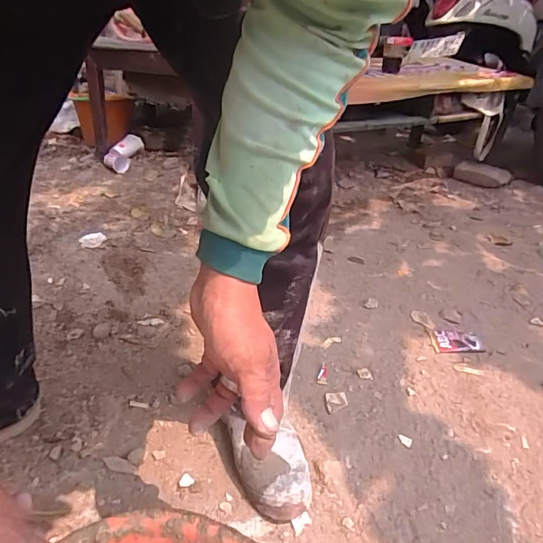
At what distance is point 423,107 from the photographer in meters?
1.597

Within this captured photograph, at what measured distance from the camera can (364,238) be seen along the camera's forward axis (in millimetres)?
1391

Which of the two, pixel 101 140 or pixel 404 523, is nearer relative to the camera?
pixel 404 523

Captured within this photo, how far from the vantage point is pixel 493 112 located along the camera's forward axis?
1739mm

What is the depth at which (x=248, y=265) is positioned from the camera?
344mm

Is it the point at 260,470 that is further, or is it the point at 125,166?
the point at 125,166

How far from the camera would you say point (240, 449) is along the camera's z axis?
64.2 cm

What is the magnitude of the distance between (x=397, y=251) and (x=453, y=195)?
630 mm

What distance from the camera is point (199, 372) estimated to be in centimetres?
41.1

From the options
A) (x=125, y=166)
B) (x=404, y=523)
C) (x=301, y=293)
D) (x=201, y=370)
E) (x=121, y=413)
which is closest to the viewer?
(x=201, y=370)

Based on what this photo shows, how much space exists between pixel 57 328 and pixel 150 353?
23.4 centimetres

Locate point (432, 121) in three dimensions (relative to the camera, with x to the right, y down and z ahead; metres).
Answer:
(0.596, -0.556, 1.615)

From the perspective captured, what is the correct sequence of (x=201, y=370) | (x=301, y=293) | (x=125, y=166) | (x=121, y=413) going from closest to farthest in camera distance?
(x=201, y=370)
(x=301, y=293)
(x=121, y=413)
(x=125, y=166)

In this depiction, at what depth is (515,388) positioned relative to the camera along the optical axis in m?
0.853

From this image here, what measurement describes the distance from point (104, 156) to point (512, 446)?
1662 mm

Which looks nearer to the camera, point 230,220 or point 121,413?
point 230,220

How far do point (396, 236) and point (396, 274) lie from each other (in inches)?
9.49

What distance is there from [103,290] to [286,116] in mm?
850

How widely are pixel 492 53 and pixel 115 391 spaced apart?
2336mm

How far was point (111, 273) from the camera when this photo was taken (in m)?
1.119

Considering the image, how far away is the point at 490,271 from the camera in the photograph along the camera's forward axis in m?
1.227

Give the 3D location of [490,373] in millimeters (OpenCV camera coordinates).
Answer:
(443, 207, 884)

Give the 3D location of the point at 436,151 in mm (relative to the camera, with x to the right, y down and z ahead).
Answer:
(778, -568, 2062)
